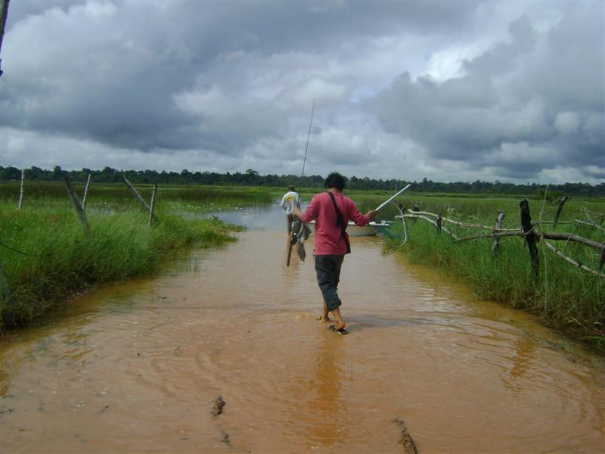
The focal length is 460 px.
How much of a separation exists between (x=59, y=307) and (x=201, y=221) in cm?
990

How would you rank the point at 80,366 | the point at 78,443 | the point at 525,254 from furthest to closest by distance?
the point at 525,254, the point at 80,366, the point at 78,443

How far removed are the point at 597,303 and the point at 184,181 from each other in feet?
238

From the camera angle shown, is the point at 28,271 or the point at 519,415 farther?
the point at 28,271

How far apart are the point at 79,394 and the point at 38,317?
238 cm

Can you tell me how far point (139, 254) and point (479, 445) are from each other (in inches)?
276

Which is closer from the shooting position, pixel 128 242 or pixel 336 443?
pixel 336 443

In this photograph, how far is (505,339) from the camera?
552 centimetres

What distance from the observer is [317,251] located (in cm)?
543

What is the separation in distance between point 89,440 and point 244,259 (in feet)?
26.7

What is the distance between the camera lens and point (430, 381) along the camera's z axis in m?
4.22

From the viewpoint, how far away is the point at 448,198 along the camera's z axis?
140 feet

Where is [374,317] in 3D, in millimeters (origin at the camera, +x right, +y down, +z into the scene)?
(993, 1243, 6379)

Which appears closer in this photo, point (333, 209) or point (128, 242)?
point (333, 209)

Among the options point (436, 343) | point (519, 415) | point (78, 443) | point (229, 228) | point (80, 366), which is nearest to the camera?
point (78, 443)

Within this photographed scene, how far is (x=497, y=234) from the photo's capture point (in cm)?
770

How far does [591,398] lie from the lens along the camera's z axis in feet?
13.2

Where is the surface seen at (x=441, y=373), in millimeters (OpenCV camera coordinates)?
(1323, 1395, 4422)

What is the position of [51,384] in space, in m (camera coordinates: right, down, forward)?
(-2.12, 1.34, 3.93)

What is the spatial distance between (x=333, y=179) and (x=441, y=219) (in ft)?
21.2

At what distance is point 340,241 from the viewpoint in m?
5.40

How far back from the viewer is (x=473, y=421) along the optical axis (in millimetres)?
3521

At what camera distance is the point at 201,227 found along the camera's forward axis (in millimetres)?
14547
